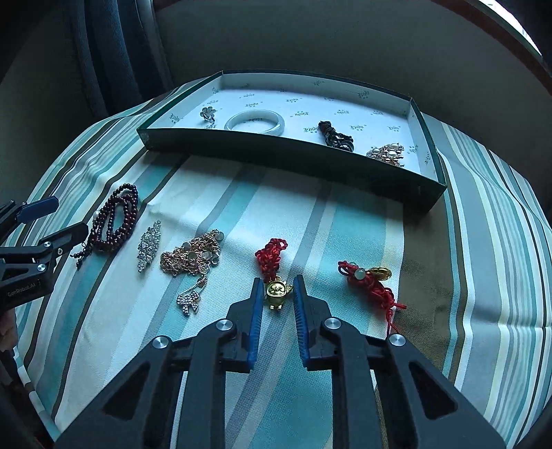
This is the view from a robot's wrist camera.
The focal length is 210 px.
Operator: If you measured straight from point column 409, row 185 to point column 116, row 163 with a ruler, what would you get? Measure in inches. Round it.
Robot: Straight line: 13 inches.
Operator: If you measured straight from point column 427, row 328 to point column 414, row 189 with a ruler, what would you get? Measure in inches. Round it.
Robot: Straight line: 4 inches.
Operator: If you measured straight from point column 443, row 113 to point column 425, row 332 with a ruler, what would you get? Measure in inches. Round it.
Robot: Straight line: 27 inches.
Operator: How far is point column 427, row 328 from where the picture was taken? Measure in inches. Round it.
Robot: Looks like 4 inches.
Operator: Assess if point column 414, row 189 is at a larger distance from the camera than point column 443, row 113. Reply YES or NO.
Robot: NO
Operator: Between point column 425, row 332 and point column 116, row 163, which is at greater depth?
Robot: It's point column 116, row 163.
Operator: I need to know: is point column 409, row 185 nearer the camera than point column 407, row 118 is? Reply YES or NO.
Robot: YES
